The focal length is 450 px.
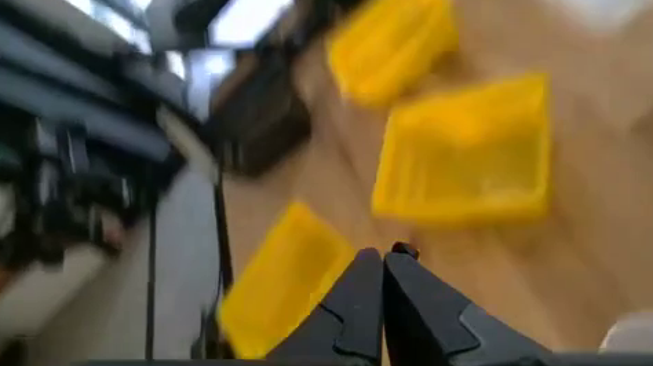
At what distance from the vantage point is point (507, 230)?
36.9 cm

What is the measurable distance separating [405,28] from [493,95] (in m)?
0.22

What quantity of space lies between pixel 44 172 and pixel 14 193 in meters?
0.06

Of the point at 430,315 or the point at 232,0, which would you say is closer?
the point at 430,315

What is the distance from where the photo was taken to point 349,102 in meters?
0.59

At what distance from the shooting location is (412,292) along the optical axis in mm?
79

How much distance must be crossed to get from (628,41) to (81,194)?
80.5 centimetres

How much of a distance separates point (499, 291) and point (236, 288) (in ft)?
0.91

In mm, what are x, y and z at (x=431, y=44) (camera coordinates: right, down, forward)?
(118, -154, 496)

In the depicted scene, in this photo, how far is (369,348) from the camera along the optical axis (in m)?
0.06

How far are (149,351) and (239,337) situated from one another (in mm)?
2150

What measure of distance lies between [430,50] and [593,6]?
162 mm

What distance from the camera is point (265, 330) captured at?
0.50 m

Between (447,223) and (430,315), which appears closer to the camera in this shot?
(430,315)

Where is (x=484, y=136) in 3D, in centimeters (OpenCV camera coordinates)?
(15.1, -4.4, 42.2)

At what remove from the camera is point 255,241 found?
1.955 feet

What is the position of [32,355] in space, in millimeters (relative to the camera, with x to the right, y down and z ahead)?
(-2209, 1301, 3367)

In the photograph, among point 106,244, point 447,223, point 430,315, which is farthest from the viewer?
point 106,244

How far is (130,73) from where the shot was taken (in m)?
0.71

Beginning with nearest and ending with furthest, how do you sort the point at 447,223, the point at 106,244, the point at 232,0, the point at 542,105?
the point at 542,105
the point at 447,223
the point at 106,244
the point at 232,0

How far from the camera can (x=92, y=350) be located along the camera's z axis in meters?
2.75

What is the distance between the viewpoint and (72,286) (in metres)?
3.47

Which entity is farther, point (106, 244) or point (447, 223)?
point (106, 244)
